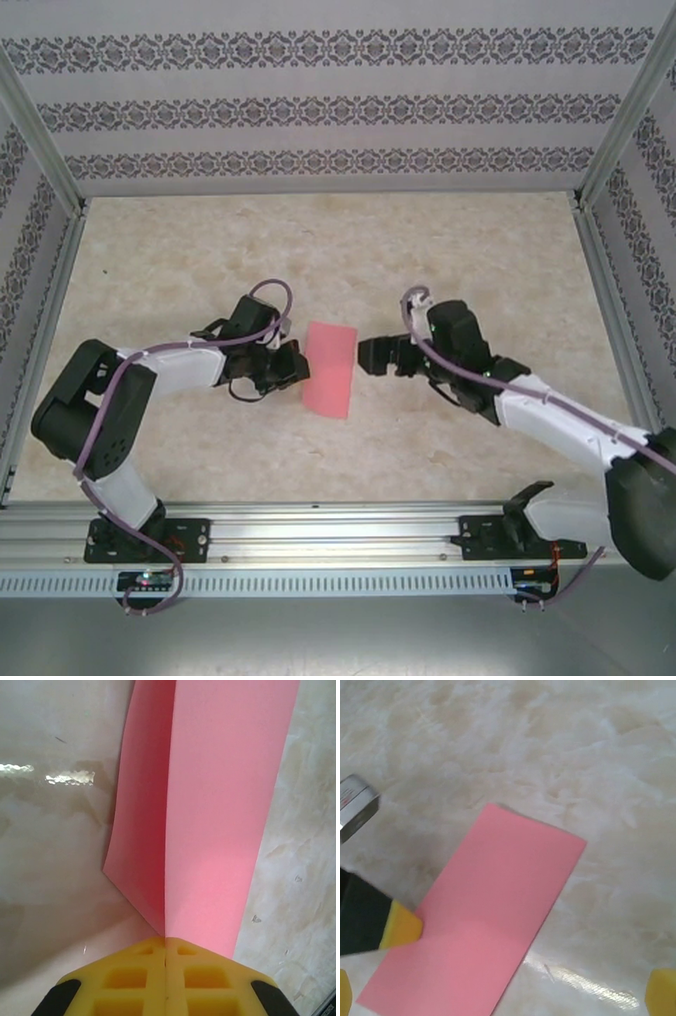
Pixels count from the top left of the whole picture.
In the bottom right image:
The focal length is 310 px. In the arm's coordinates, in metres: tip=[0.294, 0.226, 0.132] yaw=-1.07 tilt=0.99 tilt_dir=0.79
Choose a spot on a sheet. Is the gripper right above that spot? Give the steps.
Sheet: at (489, 912)
Spot straight below the gripper: (575, 1005)
Offset right in the picture: about -0.060 m
Offset up in the picture: about 0.070 m
Picture right, in the arm's axes = (cos(yaw), sin(yaw)) = (cos(-1.07), sin(-1.07)) = (0.480, -0.877)
Picture up, in the arm's axes = (-sin(yaw), cos(yaw)) = (0.877, 0.480)
Move = offset right * picture right + offset up * picture up = -0.060 * (0.480, -0.877) + 0.070 * (0.877, 0.480) = (0.033, 0.086) m
New position = tip + move = (0.294, 0.226) + (0.033, 0.086) = (0.327, 0.312) m
Length of the move = sqrt(0.033^2 + 0.086^2) = 0.092 m
Lined up (within 0.02 m)? 0.092 >= 0.02, so no
